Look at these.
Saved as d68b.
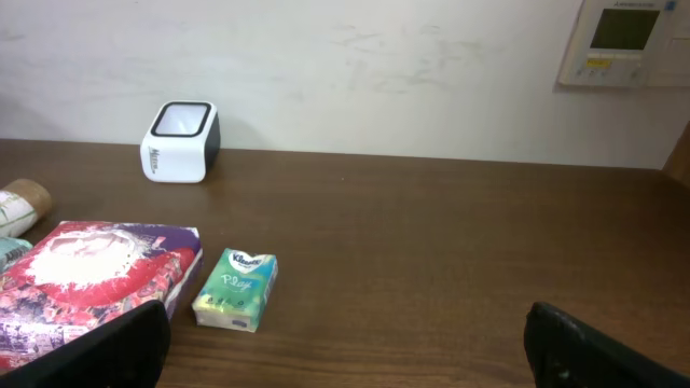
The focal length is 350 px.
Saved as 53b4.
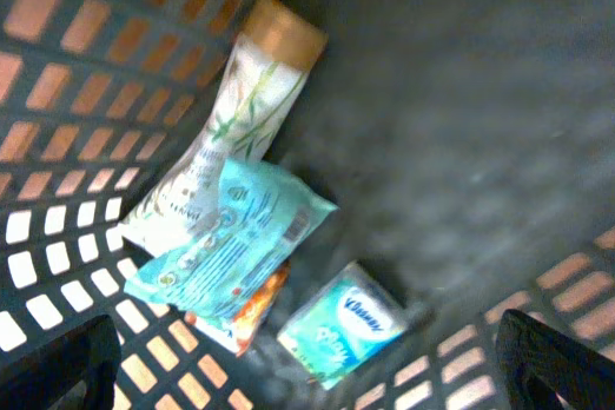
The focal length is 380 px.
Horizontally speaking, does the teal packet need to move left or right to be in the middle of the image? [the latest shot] right
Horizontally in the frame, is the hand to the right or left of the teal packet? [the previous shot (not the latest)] right
